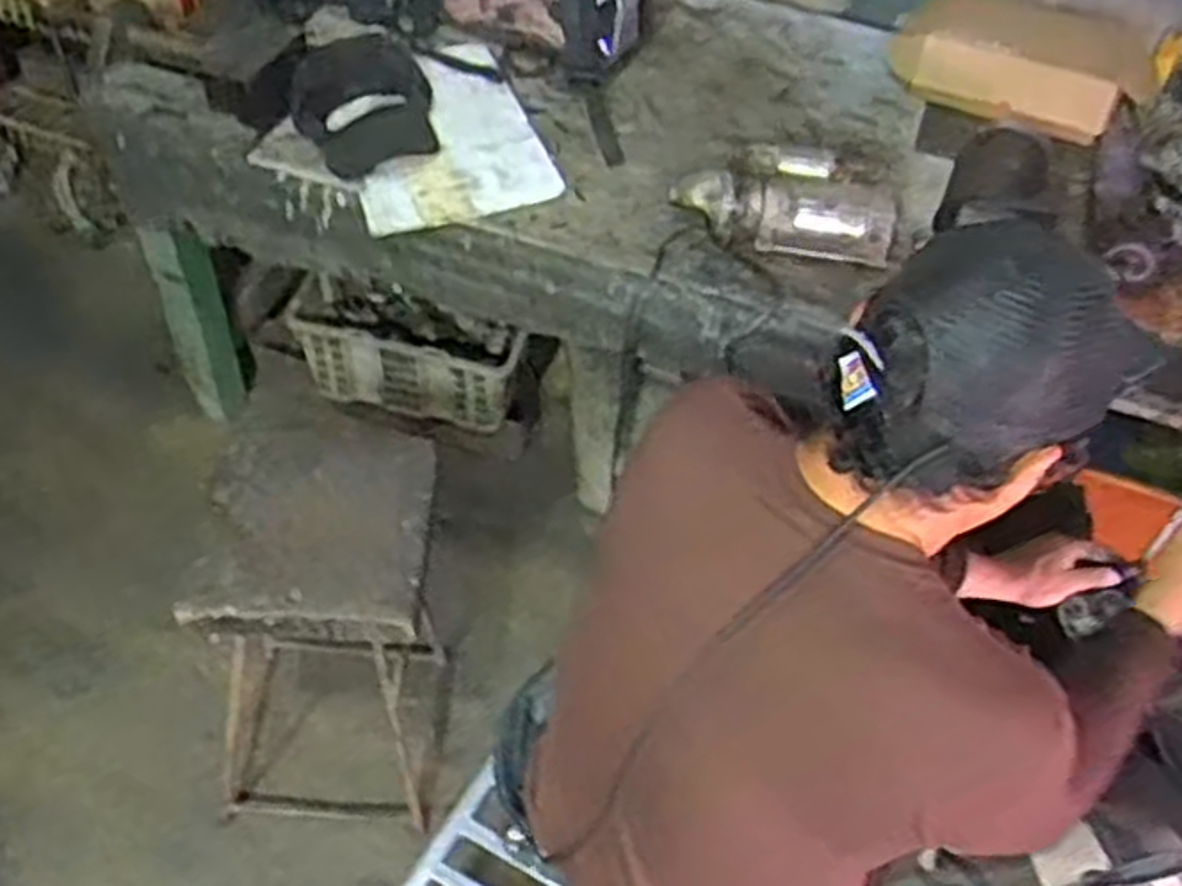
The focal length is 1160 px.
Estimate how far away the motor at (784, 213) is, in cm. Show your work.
Edges: (672, 188), (899, 219)
Physical size ~ 28.8 cm
Size in the image = sqrt((899 - 672)**2 + (219 - 188)**2) = 229 px
Distance = focal length * physical size / size in the image = 1160 * 28.8 / 229 = 145.9 cm
